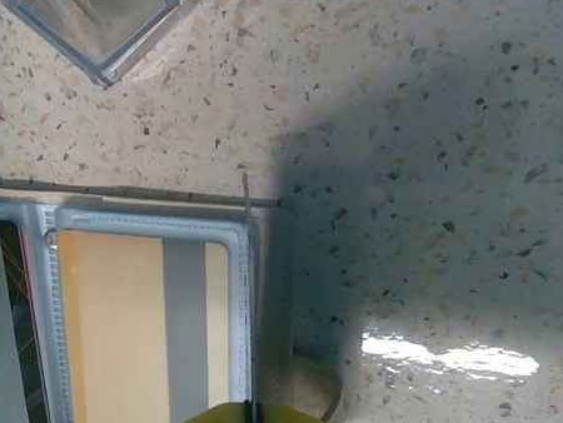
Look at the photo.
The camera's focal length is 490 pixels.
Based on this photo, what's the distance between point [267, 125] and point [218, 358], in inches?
2.5
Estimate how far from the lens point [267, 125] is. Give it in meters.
0.128
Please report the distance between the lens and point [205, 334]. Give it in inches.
5.2
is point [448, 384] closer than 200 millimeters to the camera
Yes
